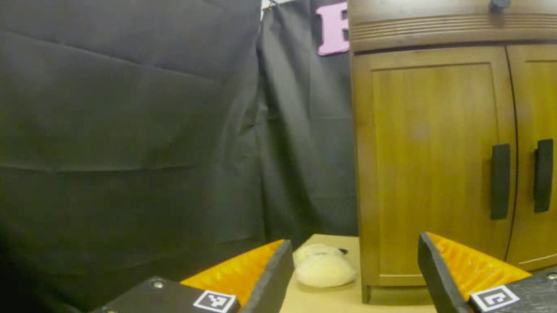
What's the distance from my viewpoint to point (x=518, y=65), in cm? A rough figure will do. 30
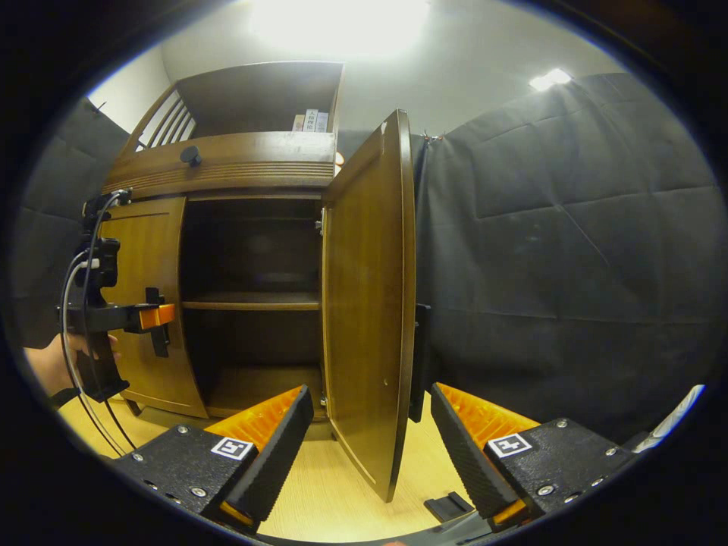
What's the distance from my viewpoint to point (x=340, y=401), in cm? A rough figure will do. 35
